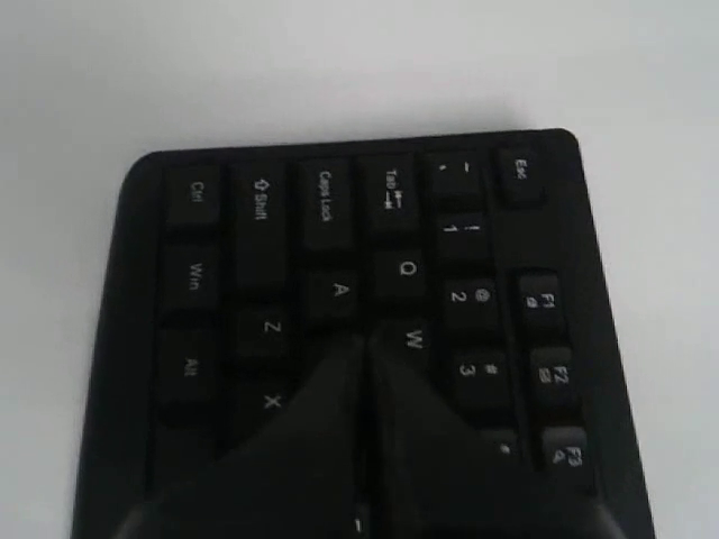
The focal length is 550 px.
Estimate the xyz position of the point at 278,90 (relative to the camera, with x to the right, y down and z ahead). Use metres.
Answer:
(-0.027, -0.053, 0.187)

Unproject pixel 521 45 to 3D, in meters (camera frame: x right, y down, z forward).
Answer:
(0.056, -0.069, 0.192)

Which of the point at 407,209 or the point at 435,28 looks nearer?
the point at 407,209

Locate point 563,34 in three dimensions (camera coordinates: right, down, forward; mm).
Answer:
(71, -73, 193)

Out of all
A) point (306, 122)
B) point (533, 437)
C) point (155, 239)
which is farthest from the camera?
point (306, 122)

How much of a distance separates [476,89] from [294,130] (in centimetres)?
6.3

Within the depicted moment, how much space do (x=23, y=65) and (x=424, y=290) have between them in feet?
0.512

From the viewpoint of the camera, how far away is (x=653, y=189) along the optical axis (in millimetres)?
176

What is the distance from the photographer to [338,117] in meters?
0.184

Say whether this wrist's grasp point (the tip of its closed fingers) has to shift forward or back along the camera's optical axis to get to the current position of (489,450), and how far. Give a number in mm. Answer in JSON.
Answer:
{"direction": "back", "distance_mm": 49}

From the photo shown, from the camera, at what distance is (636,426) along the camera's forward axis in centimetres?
15.6

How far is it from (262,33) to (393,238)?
0.093m

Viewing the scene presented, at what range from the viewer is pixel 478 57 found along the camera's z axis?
0.190 meters

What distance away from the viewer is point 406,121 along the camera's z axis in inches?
7.23

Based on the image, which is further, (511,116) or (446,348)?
(511,116)

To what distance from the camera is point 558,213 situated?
158 mm

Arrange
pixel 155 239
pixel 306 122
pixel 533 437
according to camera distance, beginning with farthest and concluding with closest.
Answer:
pixel 306 122
pixel 155 239
pixel 533 437

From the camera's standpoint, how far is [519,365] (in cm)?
14.3

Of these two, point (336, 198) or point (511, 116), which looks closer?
point (336, 198)

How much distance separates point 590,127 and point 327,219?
9.4 cm

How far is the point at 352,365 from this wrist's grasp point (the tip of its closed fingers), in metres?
0.026

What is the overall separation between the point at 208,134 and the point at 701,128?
0.161 m

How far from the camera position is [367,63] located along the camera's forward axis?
190 mm

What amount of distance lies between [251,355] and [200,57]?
0.107 meters

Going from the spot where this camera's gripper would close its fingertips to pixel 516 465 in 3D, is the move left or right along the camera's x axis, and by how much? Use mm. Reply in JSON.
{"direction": "right", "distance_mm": 17}

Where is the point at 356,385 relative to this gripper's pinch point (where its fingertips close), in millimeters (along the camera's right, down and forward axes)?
(-2, -11, -28)

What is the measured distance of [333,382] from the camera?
91 millimetres
